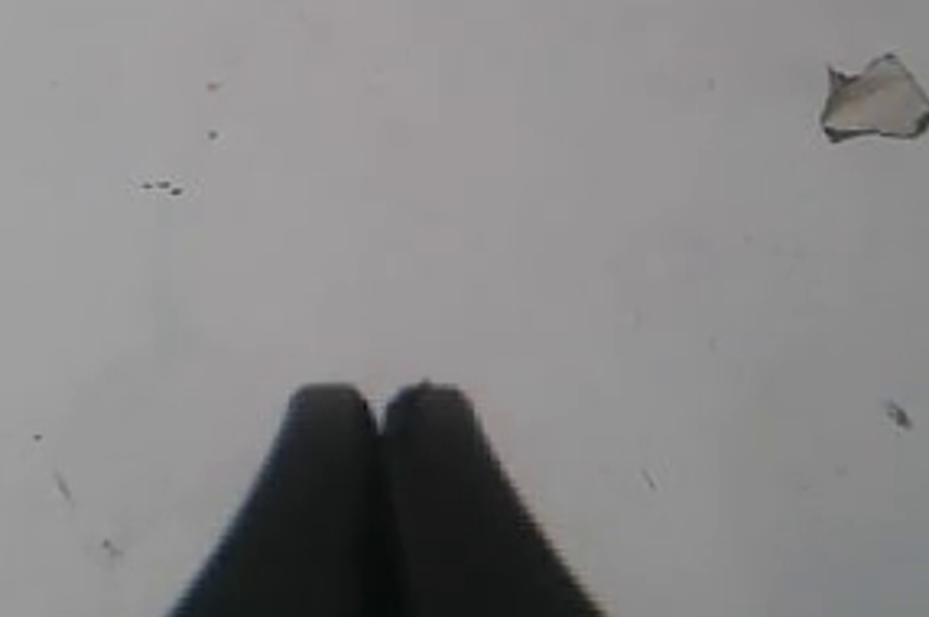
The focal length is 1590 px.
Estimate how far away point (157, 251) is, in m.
0.321
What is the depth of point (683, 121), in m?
0.318
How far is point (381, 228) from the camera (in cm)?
31.3
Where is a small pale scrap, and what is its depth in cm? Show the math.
Position in the image: (885, 102)
Edges: (825, 100), (926, 96)
Size in pixels = √((926 - 825)² + (100 - 96)²) = 101 px
True size ≈ 1.9 cm
Distance from the camera = focal length · true size / size in pixels = 1590 · 1.9 / 101 = 29.9 cm
